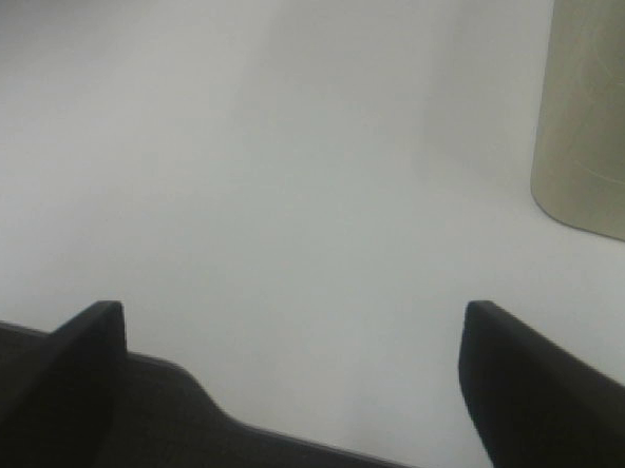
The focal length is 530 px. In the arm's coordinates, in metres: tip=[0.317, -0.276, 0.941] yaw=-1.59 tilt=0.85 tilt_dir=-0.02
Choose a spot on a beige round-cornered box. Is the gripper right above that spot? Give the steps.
Beige round-cornered box: pixel (589, 103)
Spot straight below the gripper: (287, 427)
Gap right in the picture: about 0.173 m
Gap up in the picture: about 0.162 m
Picture right, in the arm's axes = (cos(yaw), sin(yaw)) = (cos(-1.59), sin(-1.59)) = (-0.019, -1.000)
Picture up, in the arm's axes = (-sin(yaw), cos(yaw)) = (1.000, -0.019)
Move = gap right * picture right + gap up * picture up = 0.173 * (-0.019, -1.000) + 0.162 * (1.000, -0.019) = (0.159, -0.176) m
Target = tip + move = (0.317, -0.276) + (0.159, -0.176) = (0.476, -0.452) m
Distance to move = sqrt(0.159^2 + (-0.176)^2) = 0.237 m
Lined up (within 0.02 m)? 0.237 >= 0.02, so no
